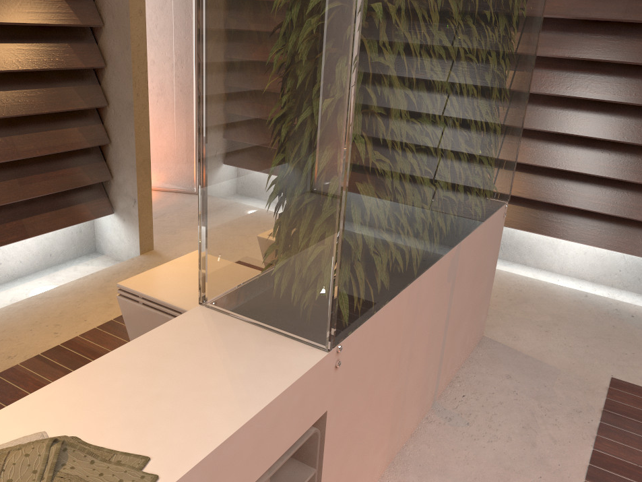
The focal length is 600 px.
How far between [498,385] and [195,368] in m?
1.46

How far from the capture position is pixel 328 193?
112 centimetres

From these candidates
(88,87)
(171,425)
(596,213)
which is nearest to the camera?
(171,425)

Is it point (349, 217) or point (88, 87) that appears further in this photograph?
point (88, 87)

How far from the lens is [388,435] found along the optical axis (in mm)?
1734

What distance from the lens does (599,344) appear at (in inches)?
103

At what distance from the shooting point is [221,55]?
45.9 inches

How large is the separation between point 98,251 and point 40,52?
115 cm

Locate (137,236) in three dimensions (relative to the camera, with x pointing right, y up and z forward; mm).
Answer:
(-975, 21, 3164)

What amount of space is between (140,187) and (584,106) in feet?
7.70

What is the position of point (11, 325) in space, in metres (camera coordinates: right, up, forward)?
(-1.26, -0.34, 2.43)

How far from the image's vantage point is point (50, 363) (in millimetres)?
2187

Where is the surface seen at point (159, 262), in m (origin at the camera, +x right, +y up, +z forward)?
(-0.84, -0.11, 3.12)

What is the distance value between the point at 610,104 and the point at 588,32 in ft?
1.25

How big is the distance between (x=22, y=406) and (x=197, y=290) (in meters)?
0.78

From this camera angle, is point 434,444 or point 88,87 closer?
point 434,444

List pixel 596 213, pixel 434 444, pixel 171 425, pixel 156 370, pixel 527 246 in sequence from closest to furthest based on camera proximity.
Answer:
1. pixel 171 425
2. pixel 156 370
3. pixel 434 444
4. pixel 596 213
5. pixel 527 246

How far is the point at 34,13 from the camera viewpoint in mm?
2574

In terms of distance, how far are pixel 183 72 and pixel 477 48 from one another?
2832 mm

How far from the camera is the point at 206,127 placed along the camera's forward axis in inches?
48.5

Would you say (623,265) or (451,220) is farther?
(623,265)

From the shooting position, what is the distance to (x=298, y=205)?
1.17m

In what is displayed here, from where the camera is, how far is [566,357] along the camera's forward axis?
2481mm
